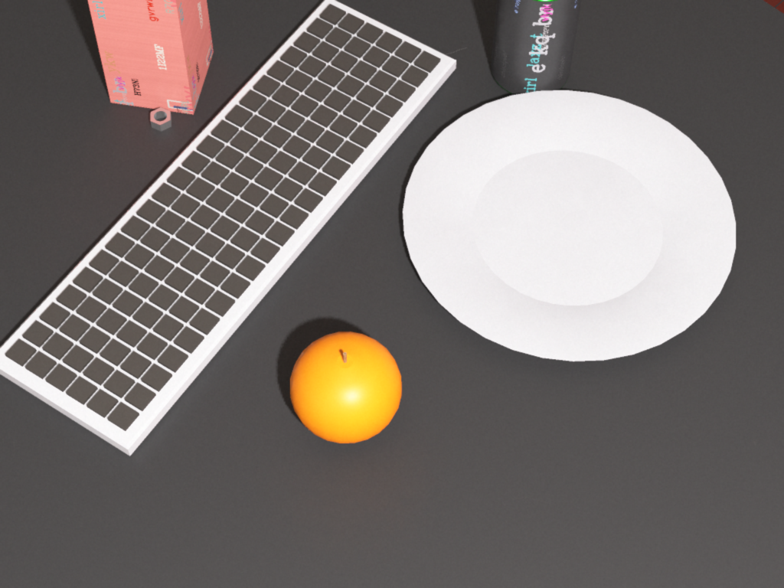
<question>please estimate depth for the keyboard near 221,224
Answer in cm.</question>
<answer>Roughly 117.2 cm.</answer>
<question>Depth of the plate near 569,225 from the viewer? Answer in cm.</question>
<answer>Roughly 119.0 cm.</answer>
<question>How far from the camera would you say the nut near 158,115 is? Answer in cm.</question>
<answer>Roughly 124.7 cm.</answer>
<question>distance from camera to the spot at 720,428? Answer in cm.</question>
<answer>Roughly 109.9 cm.</answer>
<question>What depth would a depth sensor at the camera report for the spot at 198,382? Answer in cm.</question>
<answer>Roughly 111.6 cm.</answer>
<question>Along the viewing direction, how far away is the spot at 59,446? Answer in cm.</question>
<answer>Roughly 108.7 cm.</answer>
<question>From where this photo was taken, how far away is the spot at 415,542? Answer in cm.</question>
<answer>Roughly 104.9 cm.</answer>
